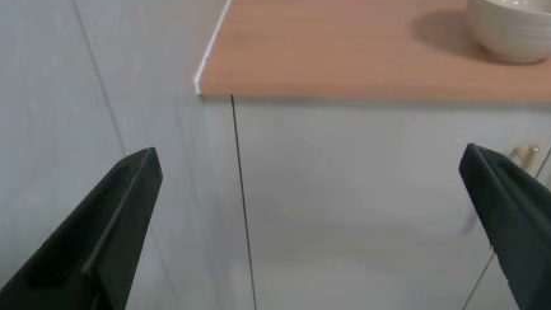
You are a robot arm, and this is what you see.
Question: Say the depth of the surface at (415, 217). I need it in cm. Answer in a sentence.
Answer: Measured from the camera, the surface at (415, 217) is 57.8 centimetres away.

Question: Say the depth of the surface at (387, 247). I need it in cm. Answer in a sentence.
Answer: Measured from the camera, the surface at (387, 247) is 62.5 centimetres away.

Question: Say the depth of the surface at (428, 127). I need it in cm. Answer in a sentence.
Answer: Measured from the camera, the surface at (428, 127) is 47.6 centimetres away.

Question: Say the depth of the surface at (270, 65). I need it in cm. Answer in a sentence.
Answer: Measured from the camera, the surface at (270, 65) is 49.0 centimetres away.

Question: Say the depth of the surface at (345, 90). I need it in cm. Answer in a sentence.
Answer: Measured from the camera, the surface at (345, 90) is 45.3 centimetres away.

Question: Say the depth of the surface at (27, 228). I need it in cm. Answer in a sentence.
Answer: Measured from the camera, the surface at (27, 228) is 19.9 centimetres away.

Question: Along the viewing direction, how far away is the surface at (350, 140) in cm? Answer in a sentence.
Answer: The distance between the camera and the surface at (350, 140) comes out to 49.6 centimetres.

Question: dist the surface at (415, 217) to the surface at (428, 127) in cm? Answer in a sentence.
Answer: The distance of the surface at (415, 217) from the surface at (428, 127) is about 15.9 centimetres.

